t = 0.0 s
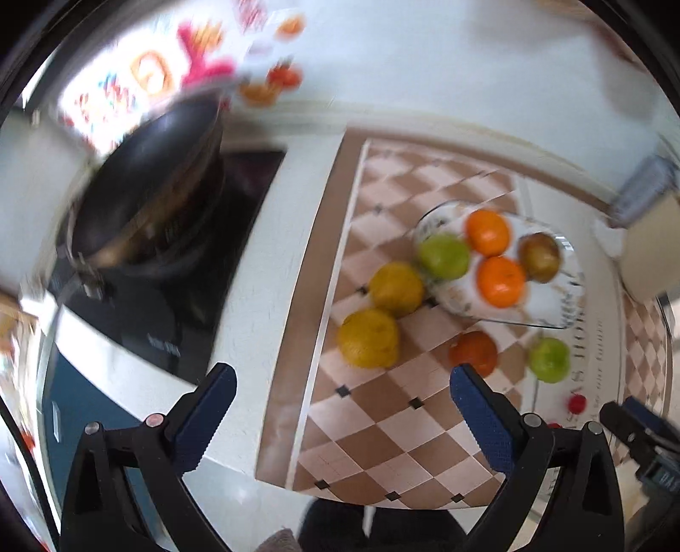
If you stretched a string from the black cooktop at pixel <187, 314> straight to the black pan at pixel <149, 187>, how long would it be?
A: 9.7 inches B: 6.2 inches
A
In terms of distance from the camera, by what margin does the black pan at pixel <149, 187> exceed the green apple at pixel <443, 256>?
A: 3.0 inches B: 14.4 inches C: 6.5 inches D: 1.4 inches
A
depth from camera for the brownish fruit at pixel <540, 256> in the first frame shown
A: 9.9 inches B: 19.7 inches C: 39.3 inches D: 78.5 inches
A
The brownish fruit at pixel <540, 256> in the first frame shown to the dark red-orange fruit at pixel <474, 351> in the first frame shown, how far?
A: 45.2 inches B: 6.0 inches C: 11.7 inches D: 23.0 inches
B
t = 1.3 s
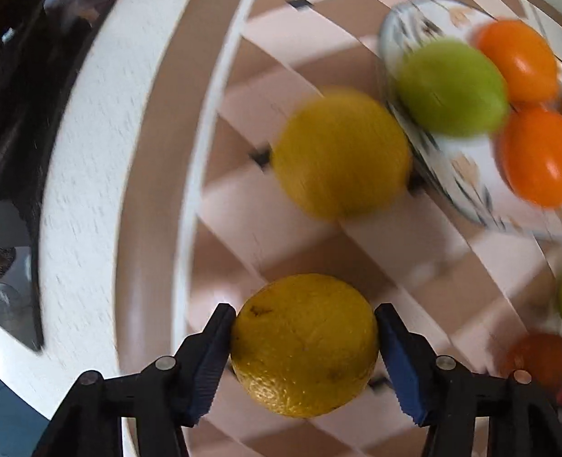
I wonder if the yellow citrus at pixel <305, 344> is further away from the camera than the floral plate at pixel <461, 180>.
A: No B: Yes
A
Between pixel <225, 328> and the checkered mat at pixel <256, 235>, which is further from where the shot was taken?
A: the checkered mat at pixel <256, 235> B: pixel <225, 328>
A
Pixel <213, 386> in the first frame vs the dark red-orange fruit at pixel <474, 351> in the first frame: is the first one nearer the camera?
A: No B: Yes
B
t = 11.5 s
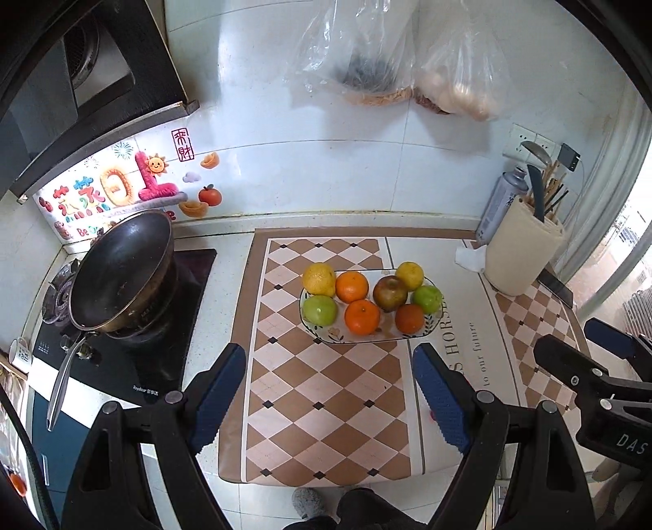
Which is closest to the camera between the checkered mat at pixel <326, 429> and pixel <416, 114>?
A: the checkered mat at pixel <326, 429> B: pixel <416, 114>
A
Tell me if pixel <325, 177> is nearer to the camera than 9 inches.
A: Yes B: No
B
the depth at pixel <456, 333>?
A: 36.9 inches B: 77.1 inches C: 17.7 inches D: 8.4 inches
C
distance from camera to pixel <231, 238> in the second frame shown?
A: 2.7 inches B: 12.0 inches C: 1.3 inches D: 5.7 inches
D
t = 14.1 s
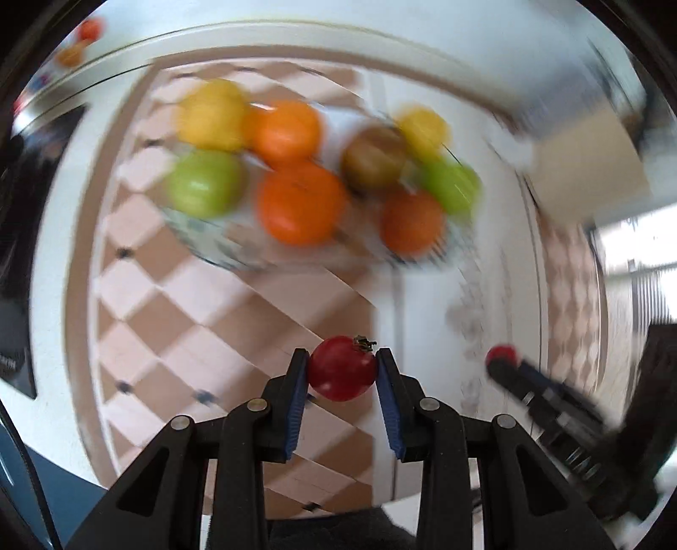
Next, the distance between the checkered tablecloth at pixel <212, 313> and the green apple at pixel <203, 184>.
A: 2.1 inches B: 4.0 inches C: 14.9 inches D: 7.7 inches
B
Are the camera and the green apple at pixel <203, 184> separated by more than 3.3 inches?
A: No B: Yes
B
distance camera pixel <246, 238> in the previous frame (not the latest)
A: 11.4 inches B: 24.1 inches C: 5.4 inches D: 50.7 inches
B
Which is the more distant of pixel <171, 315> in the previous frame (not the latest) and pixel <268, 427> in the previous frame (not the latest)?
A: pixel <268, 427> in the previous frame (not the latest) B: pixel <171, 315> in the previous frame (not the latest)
B
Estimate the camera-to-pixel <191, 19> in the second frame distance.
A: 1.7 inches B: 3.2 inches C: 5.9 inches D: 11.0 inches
C
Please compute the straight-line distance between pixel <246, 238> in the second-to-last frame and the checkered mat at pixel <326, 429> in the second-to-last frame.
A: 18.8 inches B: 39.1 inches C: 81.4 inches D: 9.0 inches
A
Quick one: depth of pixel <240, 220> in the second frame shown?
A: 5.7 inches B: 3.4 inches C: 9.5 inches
A
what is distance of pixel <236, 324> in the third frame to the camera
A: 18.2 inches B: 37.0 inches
A
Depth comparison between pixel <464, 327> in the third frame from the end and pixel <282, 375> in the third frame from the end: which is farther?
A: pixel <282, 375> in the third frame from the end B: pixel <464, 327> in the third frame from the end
B
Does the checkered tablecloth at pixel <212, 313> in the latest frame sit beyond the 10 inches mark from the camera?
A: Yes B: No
B
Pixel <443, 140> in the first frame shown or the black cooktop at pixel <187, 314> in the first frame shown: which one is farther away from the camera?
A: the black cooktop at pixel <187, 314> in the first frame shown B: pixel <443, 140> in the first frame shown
B
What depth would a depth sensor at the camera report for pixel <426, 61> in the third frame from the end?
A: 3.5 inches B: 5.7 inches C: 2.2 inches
A
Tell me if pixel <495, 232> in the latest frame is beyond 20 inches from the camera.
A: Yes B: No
B
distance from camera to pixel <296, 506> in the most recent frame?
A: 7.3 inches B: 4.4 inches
A
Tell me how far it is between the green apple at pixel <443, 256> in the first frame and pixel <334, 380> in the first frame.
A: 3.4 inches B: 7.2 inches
B
